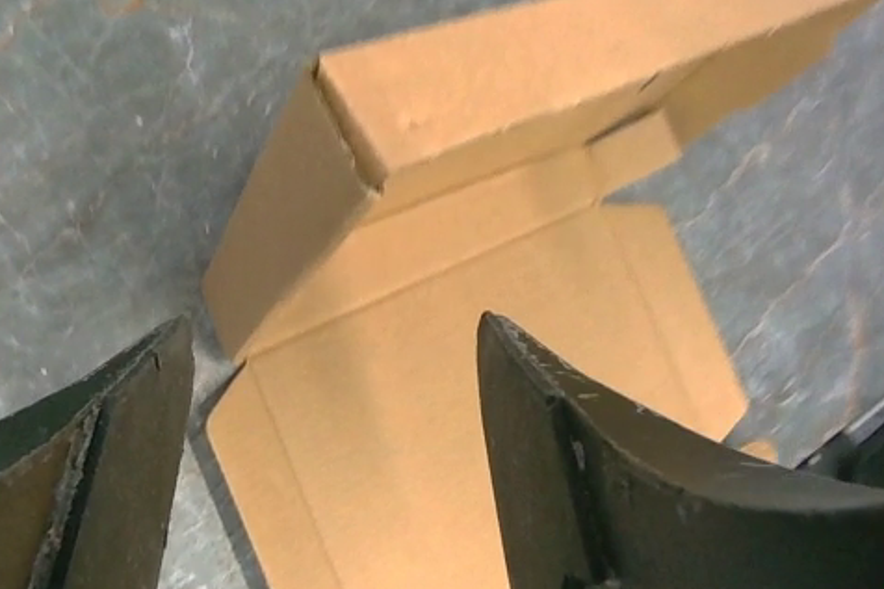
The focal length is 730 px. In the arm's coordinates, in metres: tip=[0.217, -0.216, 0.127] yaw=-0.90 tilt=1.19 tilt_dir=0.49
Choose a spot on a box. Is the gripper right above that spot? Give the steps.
Box: pixel (409, 168)
Where the gripper would land: (196, 384)
Error right in the image ~ 0.008 m
Error up in the image ~ 0.032 m
Image right, in the arm's axes = (cos(yaw), sin(yaw)) = (cos(-0.90), sin(-0.90)) = (0.622, -0.783)
Image up, in the arm's axes = (-sin(yaw), cos(yaw)) = (0.783, 0.622)
Move = error right * image right + error up * image up = 0.008 * (0.622, -0.783) + 0.032 * (0.783, 0.622) = (0.030, 0.014) m
New position = tip + move = (0.217, -0.216) + (0.030, 0.014) = (0.247, -0.202) m
Length of the move = sqrt(0.030**2 + 0.014**2) = 0.033 m
Lined up (within 0.02 m)? 0.033 >= 0.02, so no
